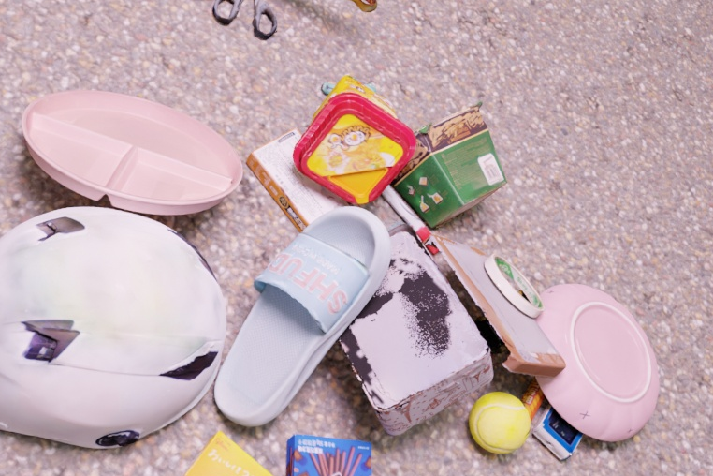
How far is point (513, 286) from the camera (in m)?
0.982
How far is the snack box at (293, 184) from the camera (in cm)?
100.8
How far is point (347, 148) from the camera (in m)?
0.942
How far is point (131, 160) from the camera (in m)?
0.878
